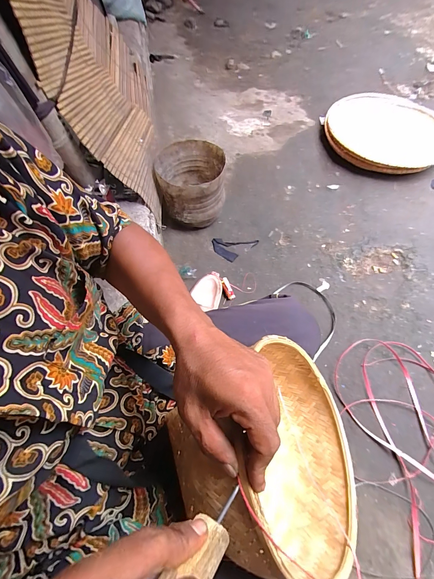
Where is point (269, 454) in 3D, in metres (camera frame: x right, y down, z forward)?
(0.043, 0.135, 0.217)

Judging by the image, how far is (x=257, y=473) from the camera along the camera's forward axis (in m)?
0.22

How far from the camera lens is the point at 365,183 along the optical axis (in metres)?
1.19

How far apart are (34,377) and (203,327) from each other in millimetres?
148

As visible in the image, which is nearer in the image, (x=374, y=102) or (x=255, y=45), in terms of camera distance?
(x=374, y=102)

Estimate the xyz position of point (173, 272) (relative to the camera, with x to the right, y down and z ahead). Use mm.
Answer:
(-53, -21, 328)

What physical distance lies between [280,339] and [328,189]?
1045 mm

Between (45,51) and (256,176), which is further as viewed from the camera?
(256,176)

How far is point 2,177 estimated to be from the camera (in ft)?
0.66

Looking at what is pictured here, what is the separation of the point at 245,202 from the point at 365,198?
53.0 cm

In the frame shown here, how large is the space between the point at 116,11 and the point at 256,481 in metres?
1.66

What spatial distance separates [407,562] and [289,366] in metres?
0.65

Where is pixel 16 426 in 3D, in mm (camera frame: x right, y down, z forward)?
(-166, 113, 220)

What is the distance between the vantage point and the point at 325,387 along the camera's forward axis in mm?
440

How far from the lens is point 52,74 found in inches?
21.42

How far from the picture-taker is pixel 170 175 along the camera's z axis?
3.190 ft

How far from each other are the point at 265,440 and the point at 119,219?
11.85 inches

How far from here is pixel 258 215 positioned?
1.10 metres

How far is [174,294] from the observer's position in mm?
292

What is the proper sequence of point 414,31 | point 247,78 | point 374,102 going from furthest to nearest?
point 414,31
point 247,78
point 374,102

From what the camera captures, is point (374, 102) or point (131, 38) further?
point (374, 102)

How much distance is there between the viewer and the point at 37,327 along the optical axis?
222mm

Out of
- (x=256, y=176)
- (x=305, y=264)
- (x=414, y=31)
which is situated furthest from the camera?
(x=414, y=31)
